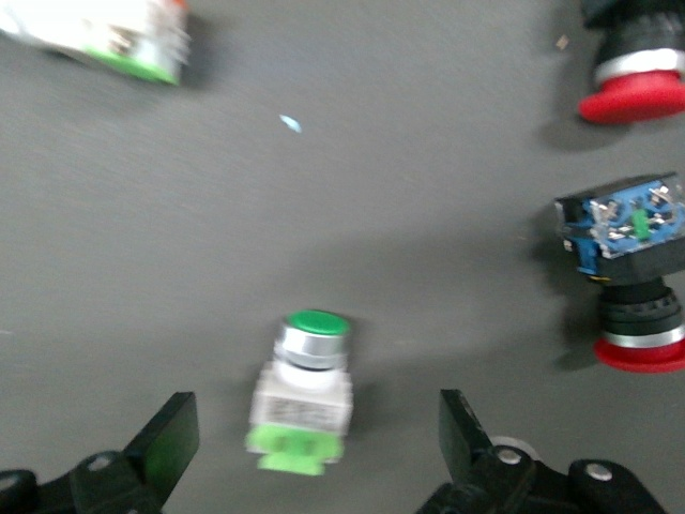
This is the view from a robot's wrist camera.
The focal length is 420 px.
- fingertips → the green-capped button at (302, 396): 1.1 cm.
